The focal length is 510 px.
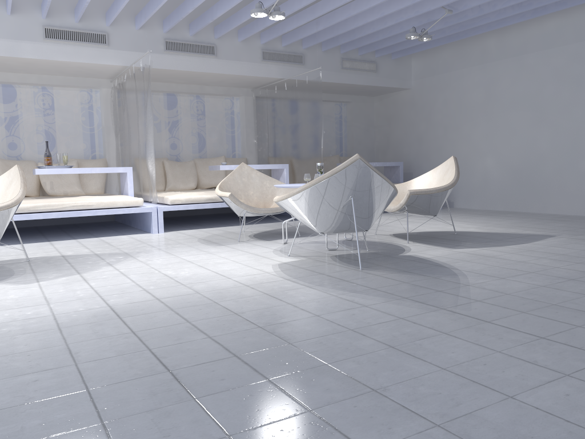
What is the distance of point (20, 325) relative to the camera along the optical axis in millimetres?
2274

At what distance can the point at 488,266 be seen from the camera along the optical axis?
334 cm

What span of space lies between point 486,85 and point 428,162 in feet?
5.16

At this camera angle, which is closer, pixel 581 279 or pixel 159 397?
pixel 159 397

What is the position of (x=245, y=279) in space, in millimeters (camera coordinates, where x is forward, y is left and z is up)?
(3111, 286, -370)

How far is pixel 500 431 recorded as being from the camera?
1265 millimetres

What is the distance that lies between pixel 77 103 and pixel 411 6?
15.3ft

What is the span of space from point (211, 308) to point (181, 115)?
5957 mm

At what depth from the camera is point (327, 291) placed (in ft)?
9.03

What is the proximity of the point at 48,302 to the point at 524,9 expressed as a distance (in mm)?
5943

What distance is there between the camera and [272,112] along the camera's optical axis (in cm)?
772

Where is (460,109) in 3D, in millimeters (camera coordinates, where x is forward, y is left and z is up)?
(7850, -2607, 1704)

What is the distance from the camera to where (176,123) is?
25.8 feet

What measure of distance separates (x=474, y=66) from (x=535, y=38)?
1.00 meters

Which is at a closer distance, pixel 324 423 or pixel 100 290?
pixel 324 423

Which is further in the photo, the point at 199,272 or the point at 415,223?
the point at 415,223

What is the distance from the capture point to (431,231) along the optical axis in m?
5.21

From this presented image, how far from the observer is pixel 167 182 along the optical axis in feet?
24.4

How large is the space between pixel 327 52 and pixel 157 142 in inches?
116

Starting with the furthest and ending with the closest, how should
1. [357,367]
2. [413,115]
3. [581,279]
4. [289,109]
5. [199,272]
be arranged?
1. [413,115]
2. [289,109]
3. [199,272]
4. [581,279]
5. [357,367]

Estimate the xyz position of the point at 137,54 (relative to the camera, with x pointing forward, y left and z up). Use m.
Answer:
(6.35, 1.94, 2.07)

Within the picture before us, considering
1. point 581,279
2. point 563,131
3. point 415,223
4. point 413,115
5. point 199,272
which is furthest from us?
point 413,115

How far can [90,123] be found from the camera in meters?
7.24
